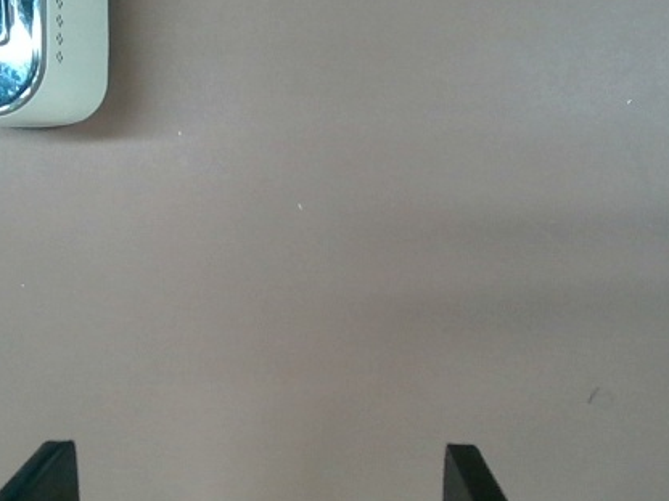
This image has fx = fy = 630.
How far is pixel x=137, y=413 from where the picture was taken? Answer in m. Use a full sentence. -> From the viewpoint of this photo, pixel x=137, y=413 is 0.66 m away.
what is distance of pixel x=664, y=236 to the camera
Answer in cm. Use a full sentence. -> In camera coordinates, pixel x=664, y=236 has a depth of 66 cm.
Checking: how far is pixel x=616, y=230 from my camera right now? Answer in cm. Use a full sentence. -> Pixel x=616, y=230 lies at roughly 65 cm from the camera.
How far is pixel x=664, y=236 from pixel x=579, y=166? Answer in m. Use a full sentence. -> distance from pixel x=664, y=236 to pixel x=579, y=166 is roughly 0.12 m
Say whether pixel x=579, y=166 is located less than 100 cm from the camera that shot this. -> Yes.
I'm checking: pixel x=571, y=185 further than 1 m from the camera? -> No.
